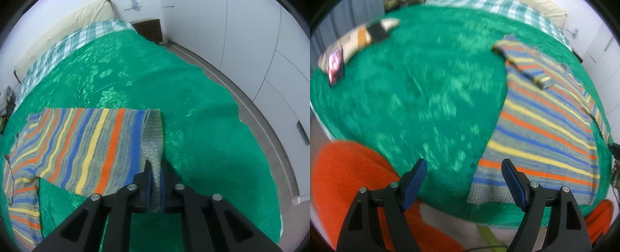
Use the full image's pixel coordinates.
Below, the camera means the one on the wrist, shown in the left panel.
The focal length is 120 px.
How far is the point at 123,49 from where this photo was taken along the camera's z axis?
286 mm

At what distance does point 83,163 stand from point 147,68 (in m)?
0.190

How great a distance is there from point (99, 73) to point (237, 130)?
0.919ft

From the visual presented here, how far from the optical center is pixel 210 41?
28.70 inches

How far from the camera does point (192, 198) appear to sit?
0.062 metres

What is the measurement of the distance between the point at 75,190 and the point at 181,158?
0.136m

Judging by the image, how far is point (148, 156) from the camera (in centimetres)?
11.7

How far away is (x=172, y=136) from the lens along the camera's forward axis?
0.130 meters

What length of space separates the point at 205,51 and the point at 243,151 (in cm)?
113.7

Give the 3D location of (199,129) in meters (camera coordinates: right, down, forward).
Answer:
(0.049, -0.003, 0.128)

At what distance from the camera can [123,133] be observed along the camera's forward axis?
0.138 metres

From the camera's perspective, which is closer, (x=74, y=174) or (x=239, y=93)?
(x=74, y=174)

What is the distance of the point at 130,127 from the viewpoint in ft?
0.459

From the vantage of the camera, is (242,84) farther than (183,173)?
Yes

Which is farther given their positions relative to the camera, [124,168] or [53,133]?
[53,133]

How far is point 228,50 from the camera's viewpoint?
61.0 cm

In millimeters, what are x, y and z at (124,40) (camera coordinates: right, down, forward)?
(-120, -354, 352)

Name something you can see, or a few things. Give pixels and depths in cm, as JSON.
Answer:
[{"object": "grey sleeve cuff", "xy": [153, 135], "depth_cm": 13.1}]
